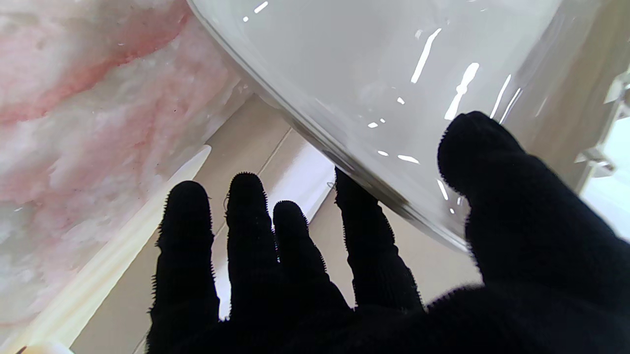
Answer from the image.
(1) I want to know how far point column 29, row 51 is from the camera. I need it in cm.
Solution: 14.4 cm
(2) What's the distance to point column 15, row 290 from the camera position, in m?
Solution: 0.238 m
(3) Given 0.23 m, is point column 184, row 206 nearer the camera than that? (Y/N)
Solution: Y
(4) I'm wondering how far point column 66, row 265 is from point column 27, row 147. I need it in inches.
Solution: 6.4 in
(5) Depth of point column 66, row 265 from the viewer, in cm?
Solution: 27.3 cm
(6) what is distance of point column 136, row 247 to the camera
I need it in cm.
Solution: 31.0 cm
